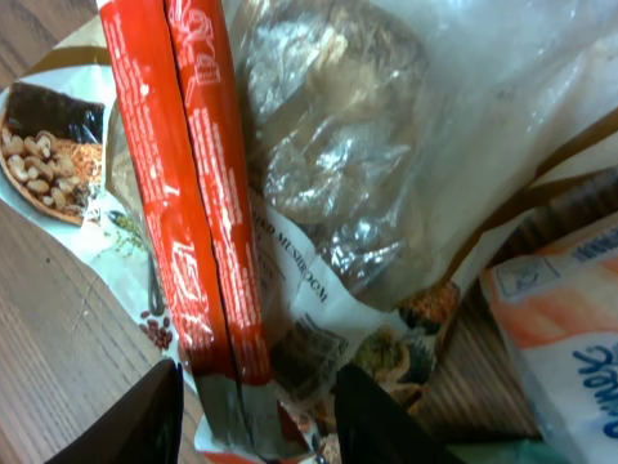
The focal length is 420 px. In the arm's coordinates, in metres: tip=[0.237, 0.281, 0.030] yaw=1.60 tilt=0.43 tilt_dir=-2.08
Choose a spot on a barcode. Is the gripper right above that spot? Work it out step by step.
Barcode: pixel (305, 355)
Going straight down, the gripper lands at: (261, 383)
Error right in the picture ~ 0.008 m
Error up in the picture ~ 0.006 m
Picture right, in the arm's axes = (cos(yaw), sin(yaw)) = (cos(1.60), sin(1.60)) = (-0.029, 1.000)
Picture up, in the arm's axes = (-sin(yaw), cos(yaw)) = (-1.000, -0.029)
Move = error right * picture right + error up * picture up = 0.008 * (-0.029, 1.000) + 0.006 * (-1.000, -0.029) = (-0.006, 0.008) m
Goal = tip + move = (0.237, 0.281) + (-0.006, 0.008) = (0.231, 0.289) m
Distance to move = sqrt((-0.006)**2 + 0.008**2) = 0.010 m
Lined up (within 0.02 m)? 0.010 < 0.02, so yes
